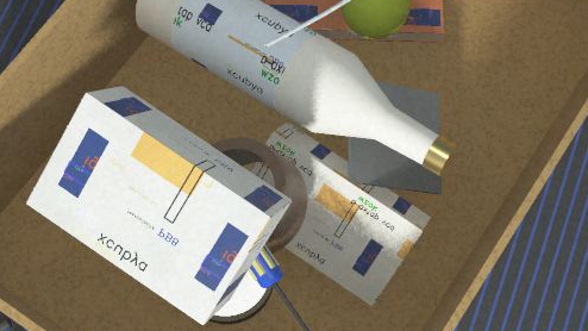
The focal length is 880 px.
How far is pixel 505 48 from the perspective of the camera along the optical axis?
0.90 m

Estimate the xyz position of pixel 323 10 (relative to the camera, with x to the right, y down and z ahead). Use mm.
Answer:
(29, -156, 884)

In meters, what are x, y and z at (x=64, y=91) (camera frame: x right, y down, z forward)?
(-0.204, -0.066, 0.805)

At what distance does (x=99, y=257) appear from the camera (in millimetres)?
834

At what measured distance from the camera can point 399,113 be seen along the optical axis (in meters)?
0.73

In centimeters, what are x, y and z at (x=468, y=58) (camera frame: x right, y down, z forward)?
(18.0, -11.0, 89.7)

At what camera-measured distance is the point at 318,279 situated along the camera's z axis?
32.73 inches

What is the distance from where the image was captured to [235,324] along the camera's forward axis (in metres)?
0.82

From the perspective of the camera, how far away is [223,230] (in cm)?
63.8

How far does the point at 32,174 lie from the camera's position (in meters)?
0.85

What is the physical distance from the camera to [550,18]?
912 mm

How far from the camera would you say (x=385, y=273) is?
78.4 centimetres
